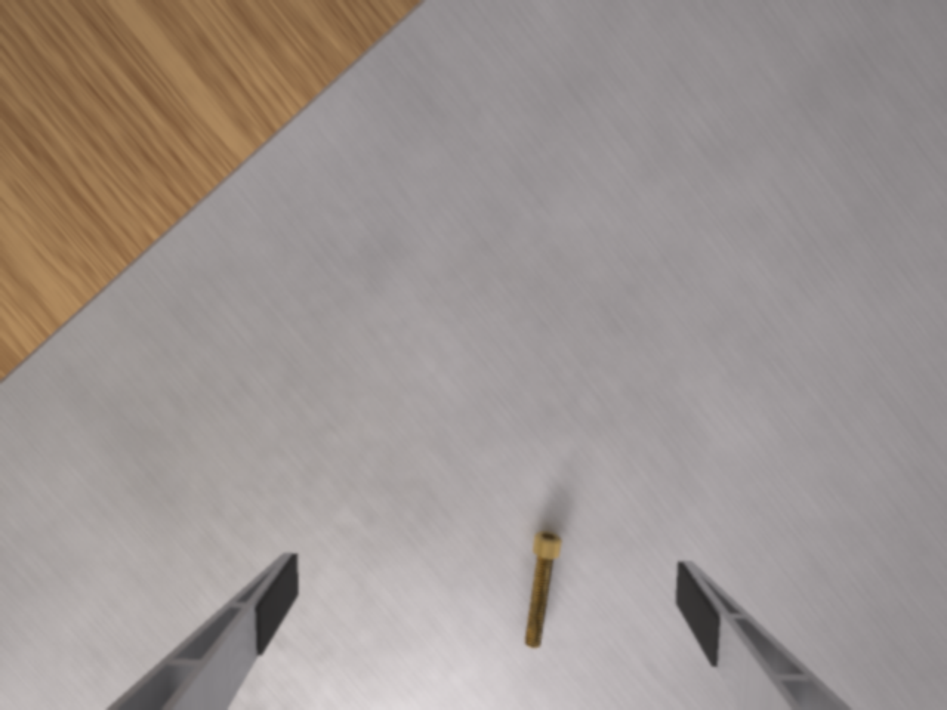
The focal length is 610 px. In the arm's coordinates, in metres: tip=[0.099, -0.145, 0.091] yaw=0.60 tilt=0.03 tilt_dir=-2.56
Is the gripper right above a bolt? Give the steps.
Bolt: at (545, 553)
Going straight down, the gripper lands at: (490, 519)
Error right in the image ≈ 0.019 m
Error up in the image ≈ -0.007 m
Image right, in the arm's axes = (cos(yaw), sin(yaw)) = (cos(0.60), sin(0.60)) = (0.825, 0.565)
Image up, in the arm's axes = (-sin(yaw), cos(yaw)) = (-0.565, 0.825)
Move = error right × image right + error up × image up = 0.019 × (0.825, 0.565) + (-0.007) × (-0.565, 0.825) = (0.020, 0.005) m
Target = tip + move = (0.099, -0.145) + (0.020, 0.005) = (0.119, -0.140) m
Length of the move = √(0.020² + 0.005²) = 0.021 m
Lined up (within 0.02 m)? 0.021 ≥ 0.02, so no
